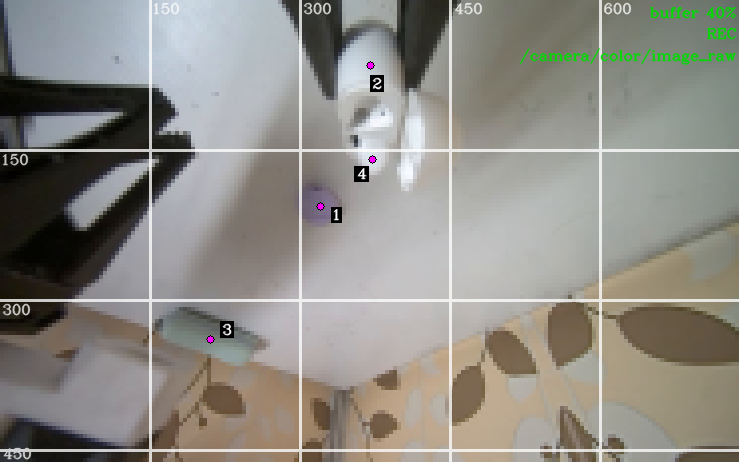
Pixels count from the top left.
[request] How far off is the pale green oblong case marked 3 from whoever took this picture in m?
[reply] 0.506 meters.
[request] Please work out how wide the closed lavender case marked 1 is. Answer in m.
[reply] 0.053 meters.
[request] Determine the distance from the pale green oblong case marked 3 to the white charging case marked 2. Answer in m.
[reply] 0.588 meters.
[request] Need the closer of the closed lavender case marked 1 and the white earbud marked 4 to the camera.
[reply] The white earbud.
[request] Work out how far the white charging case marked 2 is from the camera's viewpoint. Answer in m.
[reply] 0.069 meters.
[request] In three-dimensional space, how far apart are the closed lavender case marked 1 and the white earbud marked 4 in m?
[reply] 0.214 meters.
